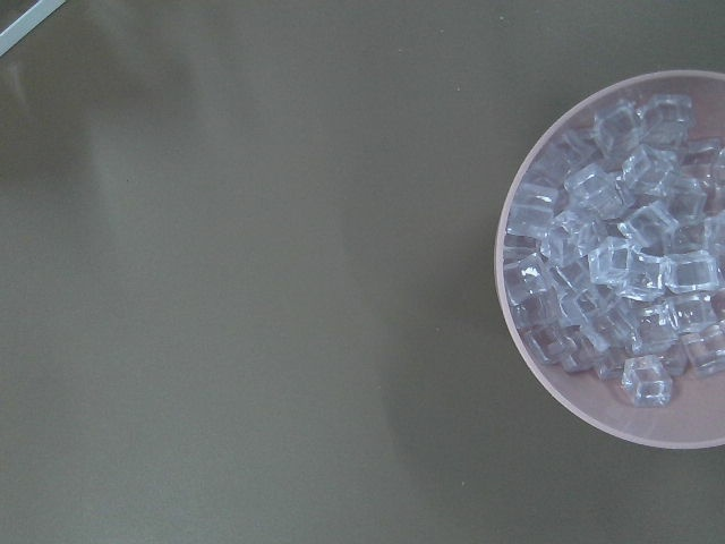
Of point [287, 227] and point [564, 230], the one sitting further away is point [287, 227].
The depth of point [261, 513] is 372 millimetres.
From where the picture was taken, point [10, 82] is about 368 millimetres away.
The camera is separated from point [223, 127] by 369 millimetres.
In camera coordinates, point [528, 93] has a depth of 369 millimetres.
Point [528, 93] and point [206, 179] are 233 millimetres apart.
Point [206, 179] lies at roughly 369 millimetres from the camera.
